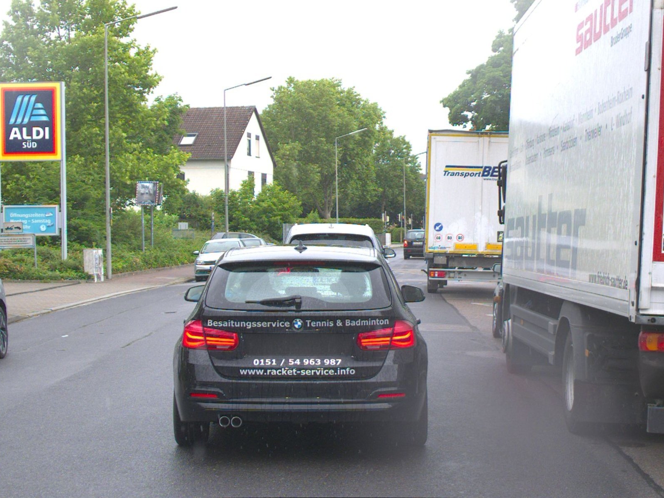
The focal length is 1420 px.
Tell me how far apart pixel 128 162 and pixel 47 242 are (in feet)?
39.3

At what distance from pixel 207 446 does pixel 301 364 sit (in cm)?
95

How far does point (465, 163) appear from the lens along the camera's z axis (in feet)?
106

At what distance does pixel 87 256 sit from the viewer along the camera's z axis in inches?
1864

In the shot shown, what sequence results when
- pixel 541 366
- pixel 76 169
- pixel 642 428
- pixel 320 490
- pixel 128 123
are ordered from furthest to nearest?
1. pixel 128 123
2. pixel 76 169
3. pixel 541 366
4. pixel 642 428
5. pixel 320 490

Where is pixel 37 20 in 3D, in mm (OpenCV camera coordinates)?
(-11541, -8897, 55744)

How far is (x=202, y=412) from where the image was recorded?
9.07 meters

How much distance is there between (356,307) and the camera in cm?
950

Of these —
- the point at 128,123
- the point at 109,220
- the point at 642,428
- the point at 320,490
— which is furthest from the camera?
the point at 128,123

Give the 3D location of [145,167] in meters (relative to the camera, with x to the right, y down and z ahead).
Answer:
(-7.34, -3.20, 55.89)

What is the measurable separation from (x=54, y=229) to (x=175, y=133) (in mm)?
20472

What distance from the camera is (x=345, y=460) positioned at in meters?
9.62

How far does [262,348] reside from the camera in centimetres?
909

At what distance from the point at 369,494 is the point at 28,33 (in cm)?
4937

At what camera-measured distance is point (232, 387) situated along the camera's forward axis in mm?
9103

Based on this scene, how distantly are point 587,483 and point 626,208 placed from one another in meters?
1.74

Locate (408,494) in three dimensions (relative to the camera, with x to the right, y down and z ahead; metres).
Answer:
(0.46, 1.47, 8.58)

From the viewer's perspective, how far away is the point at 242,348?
30.0ft

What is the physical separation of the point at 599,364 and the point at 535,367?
15.6 ft

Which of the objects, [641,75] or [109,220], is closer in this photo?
[641,75]

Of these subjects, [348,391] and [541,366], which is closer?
[348,391]

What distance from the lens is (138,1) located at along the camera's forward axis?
2229 inches

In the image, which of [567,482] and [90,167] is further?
[90,167]
